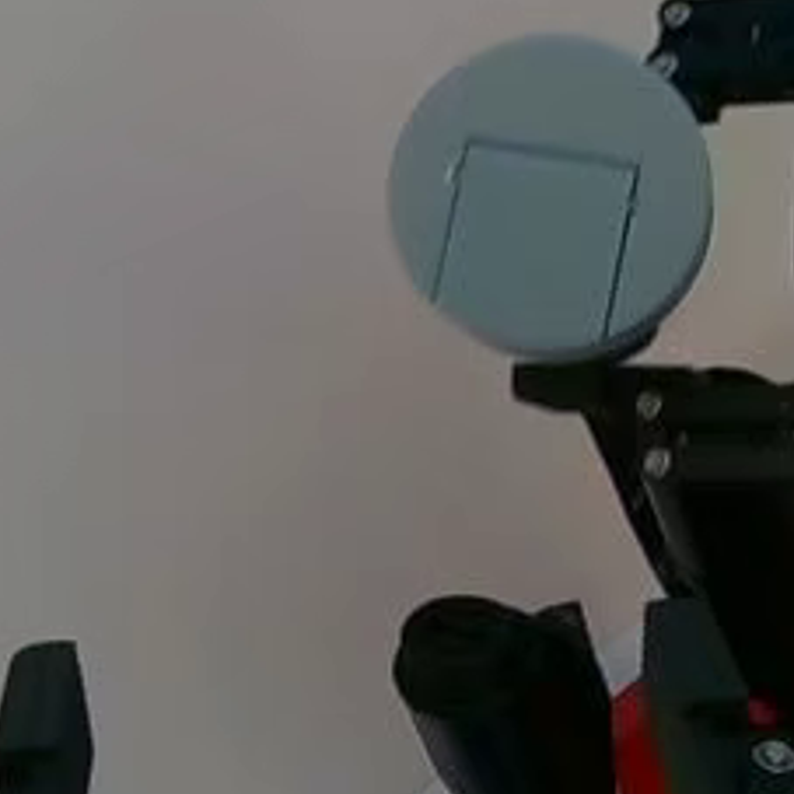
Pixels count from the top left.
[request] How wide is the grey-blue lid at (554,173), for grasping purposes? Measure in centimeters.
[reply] Somewhere near 4.9 cm.
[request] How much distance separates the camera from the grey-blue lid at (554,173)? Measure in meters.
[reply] Roughly 0.213 m from the viewpoint.
